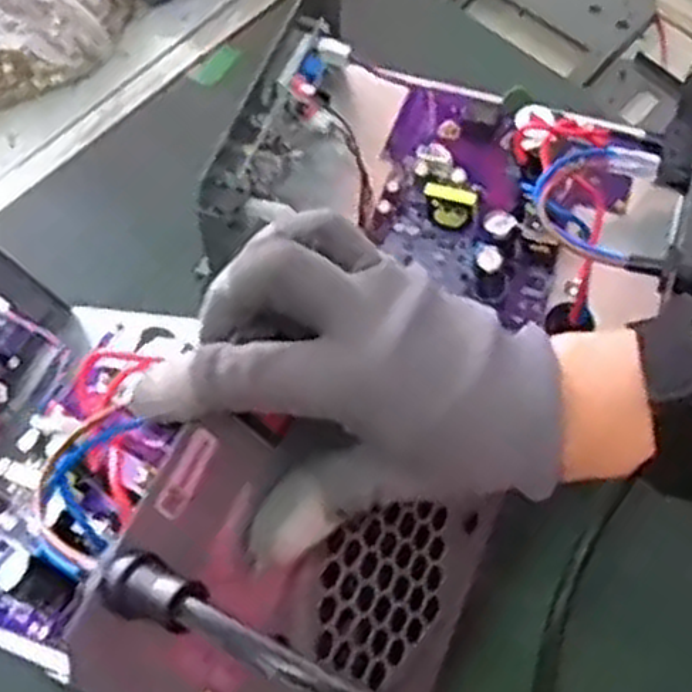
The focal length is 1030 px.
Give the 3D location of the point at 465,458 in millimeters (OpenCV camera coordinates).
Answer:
(43, 39, 375)

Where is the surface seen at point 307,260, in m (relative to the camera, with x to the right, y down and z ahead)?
(-0.012, -0.030, 0.360)

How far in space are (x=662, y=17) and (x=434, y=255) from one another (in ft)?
1.55

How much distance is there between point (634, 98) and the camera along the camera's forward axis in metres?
0.80

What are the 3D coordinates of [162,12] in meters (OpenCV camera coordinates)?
(-0.141, -0.258, 0.799)

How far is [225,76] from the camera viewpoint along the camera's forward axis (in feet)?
2.55

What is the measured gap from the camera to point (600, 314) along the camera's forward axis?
51.4cm

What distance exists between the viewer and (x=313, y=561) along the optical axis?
409mm

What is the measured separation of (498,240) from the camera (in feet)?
1.63

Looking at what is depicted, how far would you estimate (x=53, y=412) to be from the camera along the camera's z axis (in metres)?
0.47

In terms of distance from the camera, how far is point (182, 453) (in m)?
0.36

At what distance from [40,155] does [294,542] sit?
0.48 metres

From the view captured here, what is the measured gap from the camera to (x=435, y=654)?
0.48 m

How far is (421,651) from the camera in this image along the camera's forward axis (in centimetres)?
47.2

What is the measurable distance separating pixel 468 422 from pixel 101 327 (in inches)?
9.78
